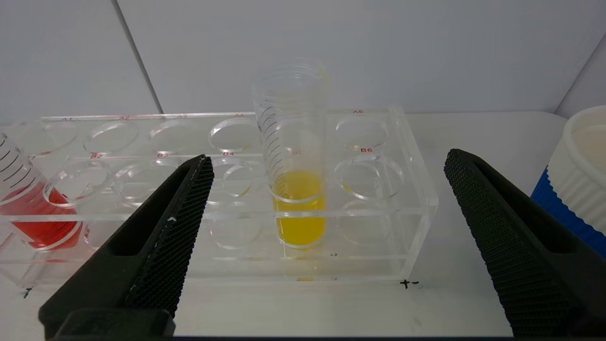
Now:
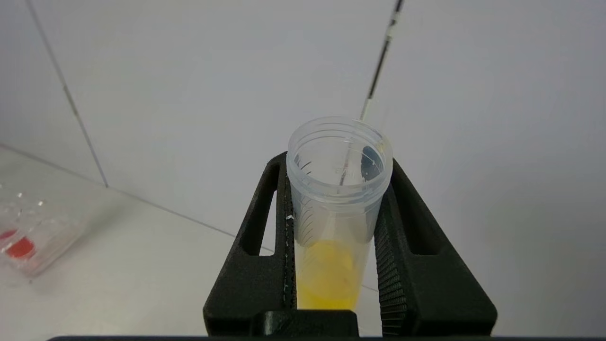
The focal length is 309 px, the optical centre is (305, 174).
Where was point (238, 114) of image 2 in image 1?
out of view
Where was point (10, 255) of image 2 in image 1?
out of view
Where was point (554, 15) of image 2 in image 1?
out of view
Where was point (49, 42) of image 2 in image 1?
out of view
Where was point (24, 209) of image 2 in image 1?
out of view
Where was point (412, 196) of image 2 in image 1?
on the gripper
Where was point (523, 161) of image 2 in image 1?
out of view
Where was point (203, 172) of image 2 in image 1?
out of view
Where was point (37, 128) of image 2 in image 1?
out of view
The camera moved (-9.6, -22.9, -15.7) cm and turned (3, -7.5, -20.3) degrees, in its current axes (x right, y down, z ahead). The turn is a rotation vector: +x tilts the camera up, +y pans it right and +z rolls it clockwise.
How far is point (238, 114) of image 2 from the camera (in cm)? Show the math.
Match in image 1: out of view, so can't triangulate
Depth ≈ 35.0 cm
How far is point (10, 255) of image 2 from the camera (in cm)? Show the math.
Match in image 1: out of view, so can't triangulate
Depth ≈ 39.2 cm
